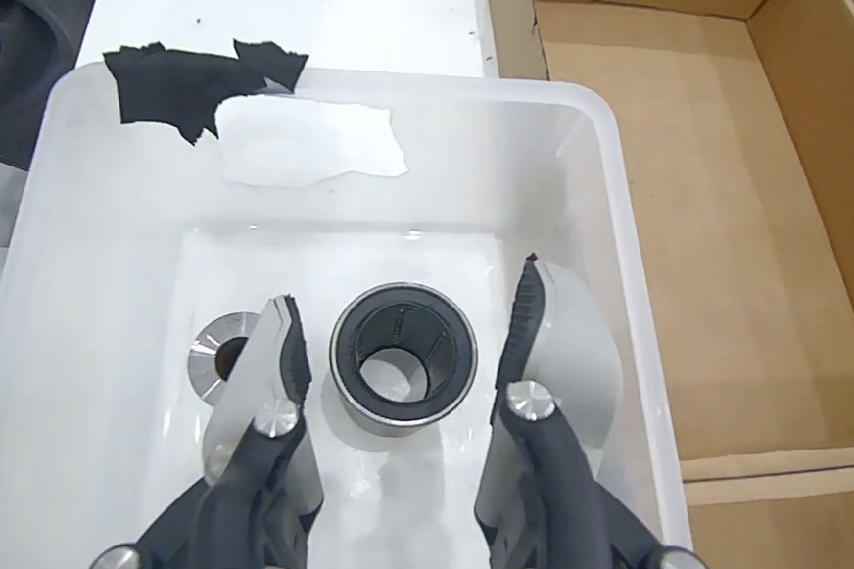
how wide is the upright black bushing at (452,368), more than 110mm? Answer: no
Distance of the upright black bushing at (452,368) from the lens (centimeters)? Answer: 16.5cm
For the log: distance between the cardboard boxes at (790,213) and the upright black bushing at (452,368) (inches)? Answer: 10.5in
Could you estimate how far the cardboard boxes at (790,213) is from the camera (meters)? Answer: 0.285m
